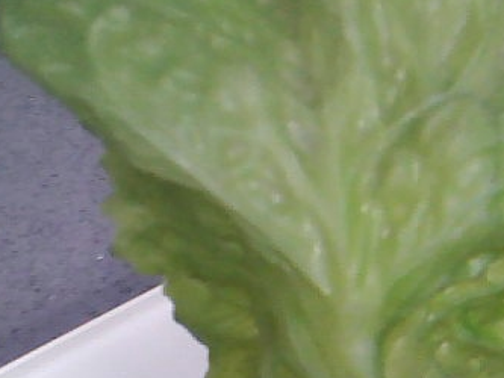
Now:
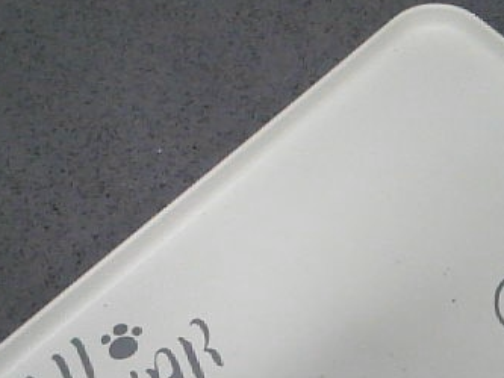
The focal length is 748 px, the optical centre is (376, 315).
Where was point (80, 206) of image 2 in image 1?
[1, 297]
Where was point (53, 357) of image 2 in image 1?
out of view
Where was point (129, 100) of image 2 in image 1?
[72, 203]
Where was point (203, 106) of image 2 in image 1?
hidden
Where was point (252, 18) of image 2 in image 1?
hidden
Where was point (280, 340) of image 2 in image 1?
out of view
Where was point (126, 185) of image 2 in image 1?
[54, 285]
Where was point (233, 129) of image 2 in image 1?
hidden
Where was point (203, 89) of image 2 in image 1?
hidden
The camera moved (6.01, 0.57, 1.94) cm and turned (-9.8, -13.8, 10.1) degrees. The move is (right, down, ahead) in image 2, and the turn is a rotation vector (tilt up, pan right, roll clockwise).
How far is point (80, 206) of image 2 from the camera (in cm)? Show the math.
In image 1: (1, 297)
Lens distortion: small
With the camera's turn undone = (1, 297) rotated by (9.8, 13.8, -10.1) degrees = (194, 221)
Shift in x = 194 − 80 = 114 px
Pixels from centre = 194 − 376 = -182 px
Depth = (focal length × move right − pixels from centre × move ahead) / shift = (748 × 6.01 − (-182) × 1.94) / 114 = (4495.48 − (-353.08)) / 114 = 4848.56 / 114 = 42.5 cm
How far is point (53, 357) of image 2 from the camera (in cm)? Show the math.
In image 1: out of view, so can't triangulate
Estimated depth ≈ 39.0 cm
